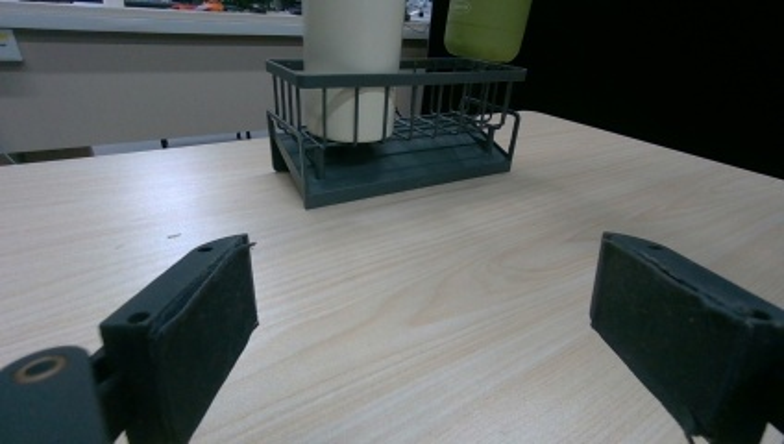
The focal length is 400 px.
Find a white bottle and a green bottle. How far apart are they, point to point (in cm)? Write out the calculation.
White bottle: at (352, 32), depth ~ 29.2 cm
Green bottle: at (485, 23), depth ~ 34.7 cm
Gap in the image plane ~ 11.5 cm
Depth gap = 34.7 - 29.2 = 5.5 cm
Straight-line distance = sqrt(gap in the image plane**2 + depth gap**2) = sqrt(11.5**2 + 5.5**2) = 12.7 cm
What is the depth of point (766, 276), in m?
0.28
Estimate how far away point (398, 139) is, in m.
0.41
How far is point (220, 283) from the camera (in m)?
0.08
